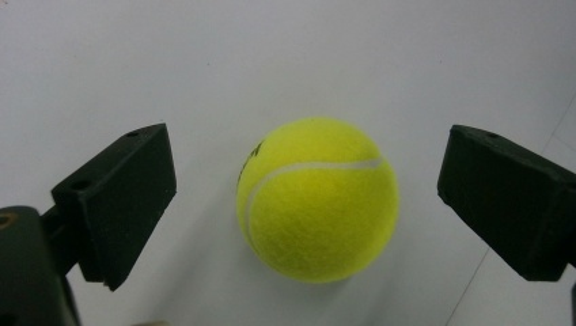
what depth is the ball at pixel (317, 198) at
Maybe 9cm.
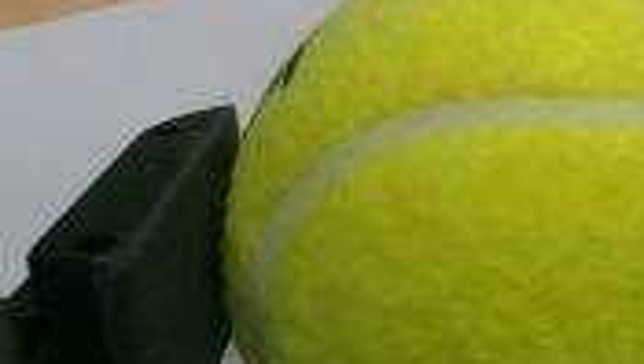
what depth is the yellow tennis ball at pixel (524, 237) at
Maybe 6cm.
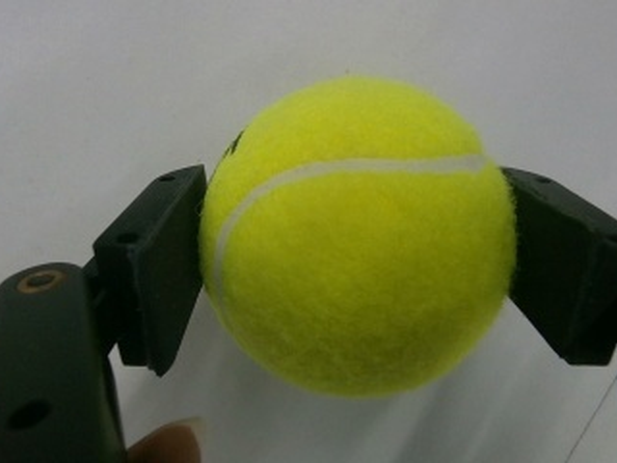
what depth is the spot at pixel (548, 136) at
Maybe 14cm.
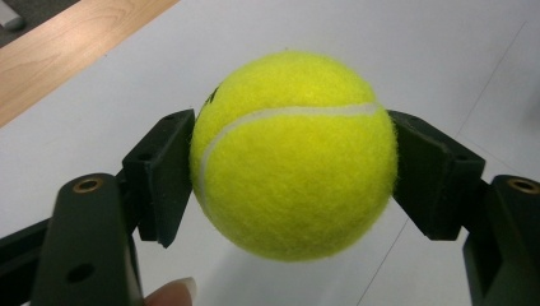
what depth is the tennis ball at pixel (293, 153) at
Maybe 7cm.
